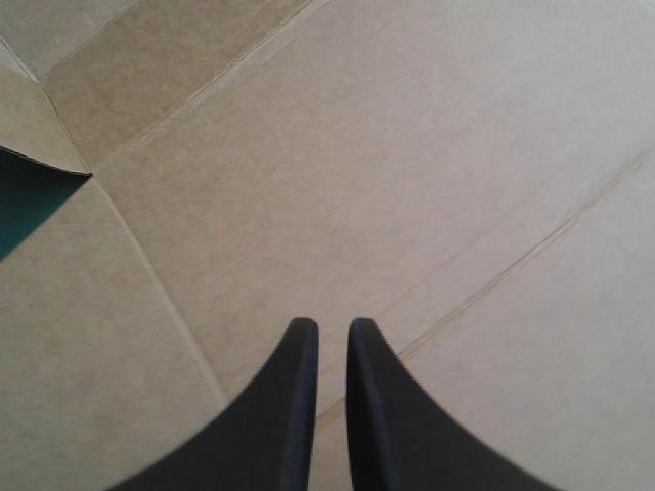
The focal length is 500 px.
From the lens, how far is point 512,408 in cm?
23.1

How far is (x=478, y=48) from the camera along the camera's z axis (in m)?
0.346

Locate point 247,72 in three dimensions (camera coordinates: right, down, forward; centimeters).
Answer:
(-5.2, -9.9, 33.4)

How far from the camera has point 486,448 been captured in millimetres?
70

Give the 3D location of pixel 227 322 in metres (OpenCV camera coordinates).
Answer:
(-0.049, 0.050, 0.252)

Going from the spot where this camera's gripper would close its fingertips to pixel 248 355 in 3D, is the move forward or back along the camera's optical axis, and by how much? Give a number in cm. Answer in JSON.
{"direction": "forward", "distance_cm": 12.1}

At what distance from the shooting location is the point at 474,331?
24.8 cm

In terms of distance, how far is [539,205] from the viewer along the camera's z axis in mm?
284

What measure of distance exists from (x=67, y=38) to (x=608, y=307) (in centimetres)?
37.0

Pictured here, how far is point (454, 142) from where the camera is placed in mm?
306

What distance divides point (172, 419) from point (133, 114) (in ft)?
0.616

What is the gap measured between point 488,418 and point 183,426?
0.447ft

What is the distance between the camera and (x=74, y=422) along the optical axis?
22.7cm

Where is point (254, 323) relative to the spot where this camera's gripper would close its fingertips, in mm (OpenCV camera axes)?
(-37, 19, 129)

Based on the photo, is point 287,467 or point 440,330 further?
point 440,330

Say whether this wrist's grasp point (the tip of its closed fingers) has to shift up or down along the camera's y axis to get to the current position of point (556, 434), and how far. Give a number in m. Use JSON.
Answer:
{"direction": "down", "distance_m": 0.062}

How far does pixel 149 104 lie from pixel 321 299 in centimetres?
17.0

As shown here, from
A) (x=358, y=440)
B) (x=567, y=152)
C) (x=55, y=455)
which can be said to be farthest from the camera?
(x=567, y=152)

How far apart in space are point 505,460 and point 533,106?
293mm

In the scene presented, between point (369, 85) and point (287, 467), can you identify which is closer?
point (287, 467)

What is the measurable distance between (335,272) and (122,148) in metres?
0.151

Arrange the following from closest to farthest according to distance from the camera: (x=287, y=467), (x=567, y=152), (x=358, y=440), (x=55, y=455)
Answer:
(x=287, y=467) → (x=358, y=440) → (x=55, y=455) → (x=567, y=152)

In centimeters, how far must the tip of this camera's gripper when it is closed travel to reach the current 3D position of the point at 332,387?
12.3

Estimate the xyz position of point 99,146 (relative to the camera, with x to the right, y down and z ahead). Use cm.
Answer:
(-13.6, -4.5, 30.6)

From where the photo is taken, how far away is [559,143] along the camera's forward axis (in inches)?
12.02

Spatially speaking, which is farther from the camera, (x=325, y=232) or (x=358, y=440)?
(x=325, y=232)

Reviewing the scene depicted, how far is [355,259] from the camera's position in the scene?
268 millimetres
